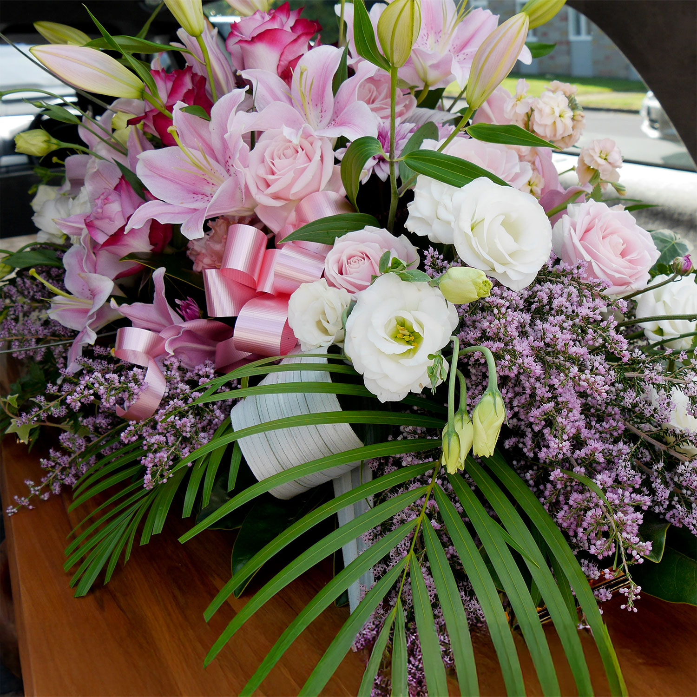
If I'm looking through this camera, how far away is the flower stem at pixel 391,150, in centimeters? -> Estimated at 62 cm.
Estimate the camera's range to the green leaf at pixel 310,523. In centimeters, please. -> 56 cm.
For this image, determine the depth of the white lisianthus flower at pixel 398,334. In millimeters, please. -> Roughly 558 mm from the viewpoint.
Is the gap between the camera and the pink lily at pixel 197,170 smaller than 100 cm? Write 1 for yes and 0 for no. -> 1
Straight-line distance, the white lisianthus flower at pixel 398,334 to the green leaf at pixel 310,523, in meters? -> It's about 0.13 m.
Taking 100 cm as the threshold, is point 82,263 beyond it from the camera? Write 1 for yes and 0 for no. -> 0
